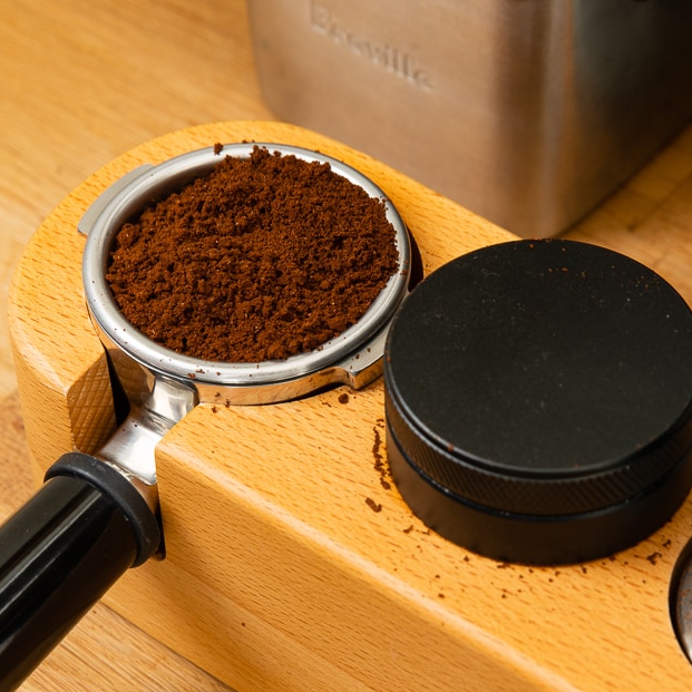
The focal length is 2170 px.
The width of the chrome portafilter collar @ 193,376 is 0.064 metres.
The chrome portafilter collar @ 193,376 appears at a camera distance of 0.425 metres.
From where the picture was taken, the flat black puck @ 544,400 is about 0.399 metres away.
Going straight from the flat black puck @ 544,400 to the chrome portafilter collar @ 193,376 covers 0.074 metres.
